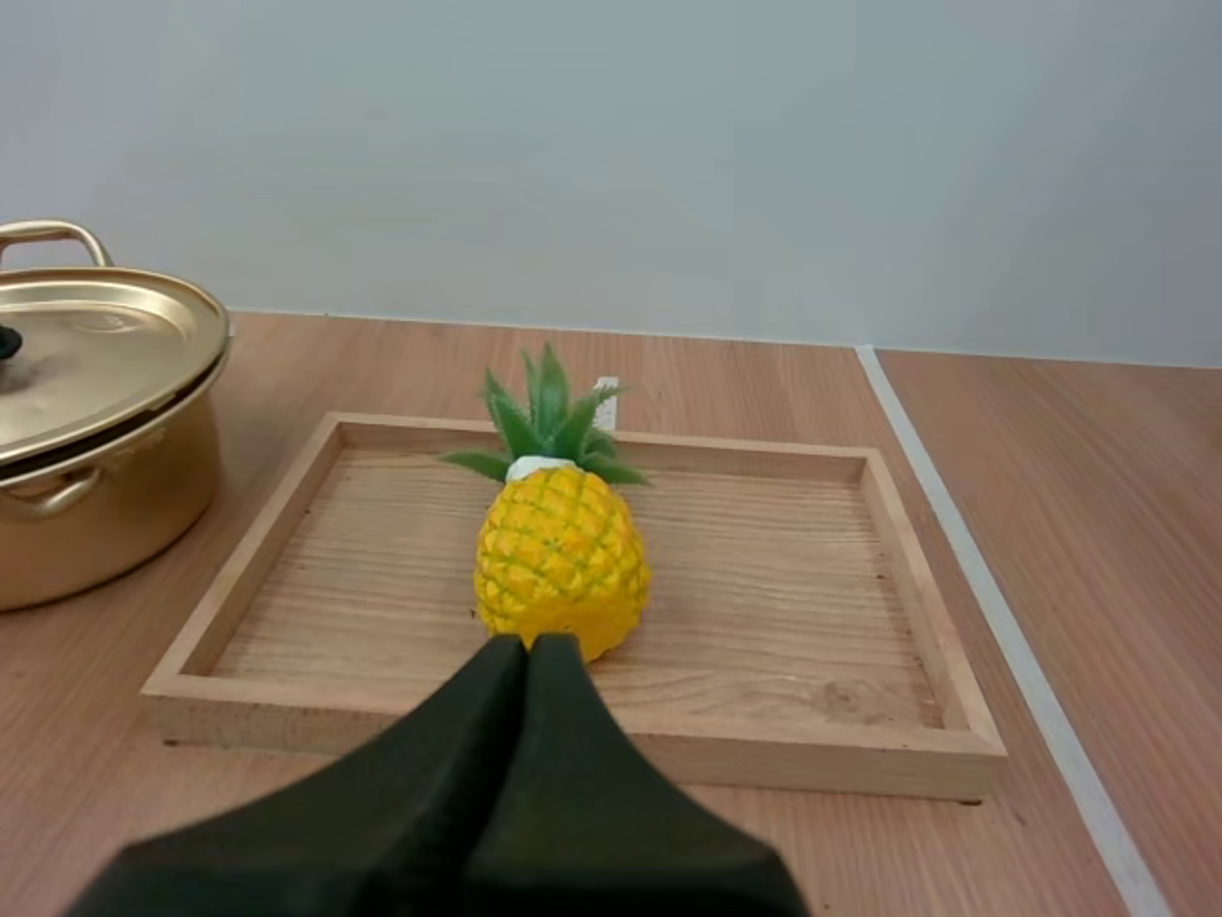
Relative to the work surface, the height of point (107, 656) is 0.000 m.
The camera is 0.216 m above the work surface.
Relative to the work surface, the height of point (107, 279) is 0.072 m.
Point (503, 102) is 0.133 m above the work surface.
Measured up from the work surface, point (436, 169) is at 0.096 m.
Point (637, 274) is 0.039 m above the work surface.
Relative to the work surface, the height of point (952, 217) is 0.086 m.
